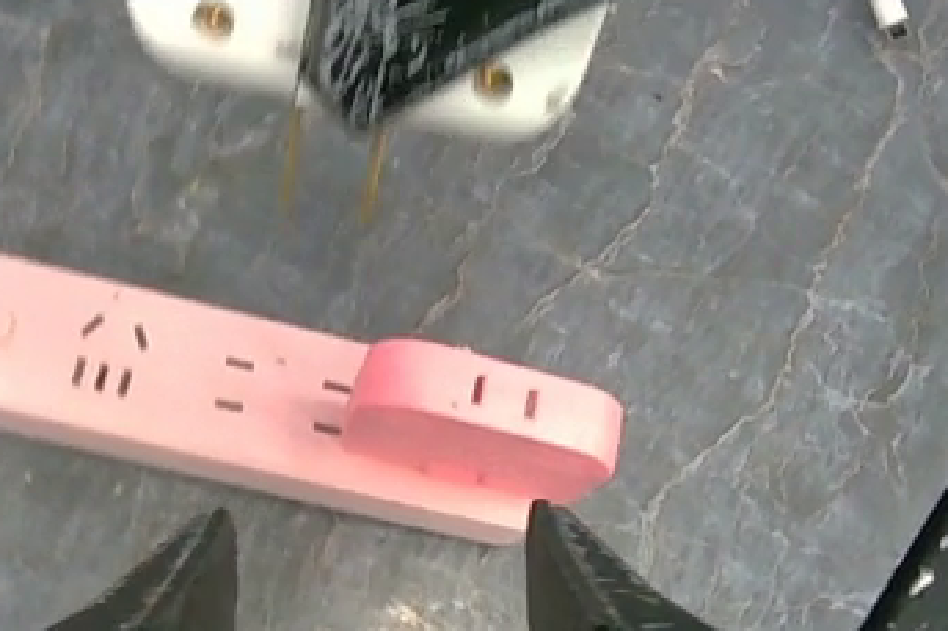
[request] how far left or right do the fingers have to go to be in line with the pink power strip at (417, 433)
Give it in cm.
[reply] 0.8 centimetres to the right
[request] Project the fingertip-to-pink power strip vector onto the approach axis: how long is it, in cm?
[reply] 8.1 centimetres
